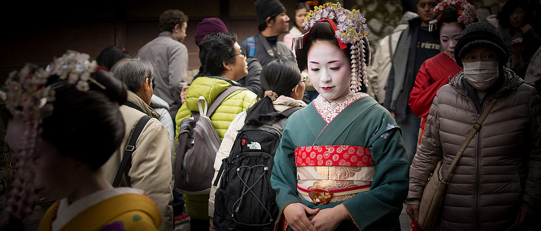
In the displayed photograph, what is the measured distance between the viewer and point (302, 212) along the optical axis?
222 cm

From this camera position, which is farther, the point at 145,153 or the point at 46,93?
the point at 145,153

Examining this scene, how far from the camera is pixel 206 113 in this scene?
3.48 meters

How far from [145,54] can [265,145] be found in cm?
307

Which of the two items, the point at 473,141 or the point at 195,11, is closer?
the point at 473,141

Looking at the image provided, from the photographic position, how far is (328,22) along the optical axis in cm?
240

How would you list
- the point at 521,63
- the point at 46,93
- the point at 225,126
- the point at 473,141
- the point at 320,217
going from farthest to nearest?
1. the point at 521,63
2. the point at 225,126
3. the point at 473,141
4. the point at 320,217
5. the point at 46,93

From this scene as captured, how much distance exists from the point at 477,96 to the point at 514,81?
0.24m

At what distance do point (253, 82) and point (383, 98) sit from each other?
90.7 inches

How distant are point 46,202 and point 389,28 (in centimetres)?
610

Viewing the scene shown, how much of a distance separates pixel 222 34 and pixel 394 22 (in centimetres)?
422

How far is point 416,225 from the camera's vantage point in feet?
10.5

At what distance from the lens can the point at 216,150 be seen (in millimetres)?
3275

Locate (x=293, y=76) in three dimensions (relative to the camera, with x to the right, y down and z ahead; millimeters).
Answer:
(177, -292, 3109)

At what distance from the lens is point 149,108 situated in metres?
2.74

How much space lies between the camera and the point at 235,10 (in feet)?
23.1

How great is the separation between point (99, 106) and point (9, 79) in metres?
0.29

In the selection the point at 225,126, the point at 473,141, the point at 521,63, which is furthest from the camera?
the point at 521,63

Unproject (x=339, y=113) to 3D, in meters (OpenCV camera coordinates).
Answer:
(0.40, -0.01, 2.36)

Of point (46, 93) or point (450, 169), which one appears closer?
point (46, 93)

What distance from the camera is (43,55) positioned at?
6.15 meters

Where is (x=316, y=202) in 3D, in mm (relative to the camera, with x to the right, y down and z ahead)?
(253, 483, 2271)

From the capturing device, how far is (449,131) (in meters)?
2.80
